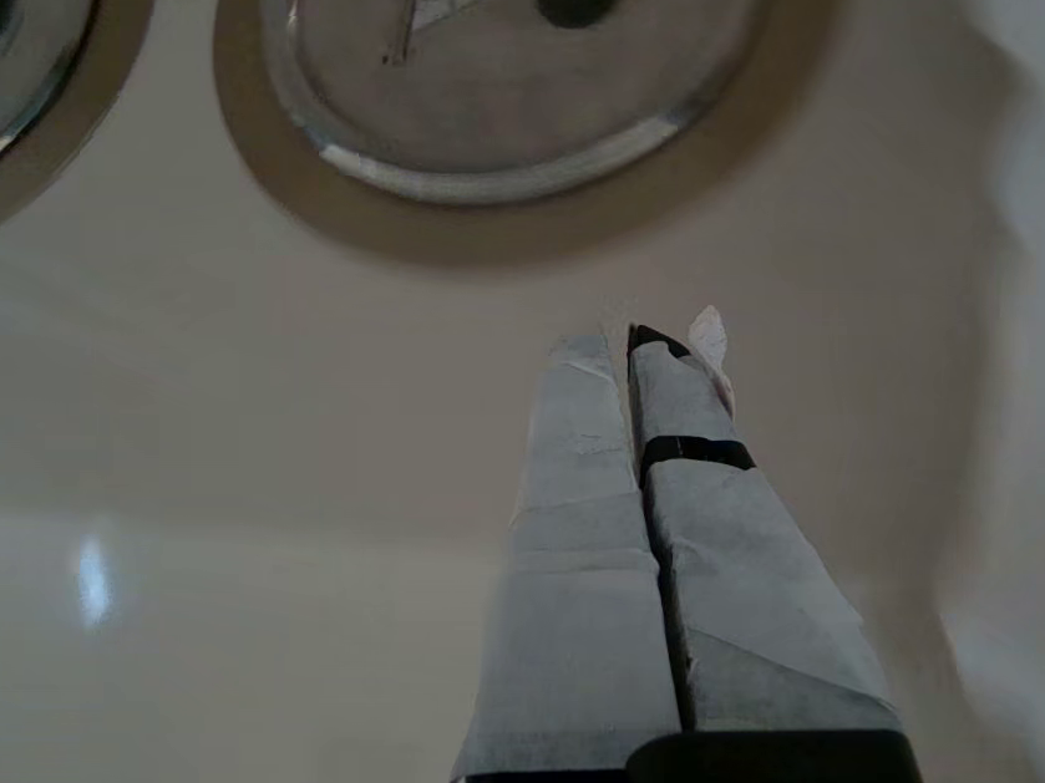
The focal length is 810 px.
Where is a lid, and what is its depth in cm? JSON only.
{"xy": [508, 100], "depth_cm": 37.6}
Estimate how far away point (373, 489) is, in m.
0.344
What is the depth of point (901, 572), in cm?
28.8
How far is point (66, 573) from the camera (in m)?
0.365
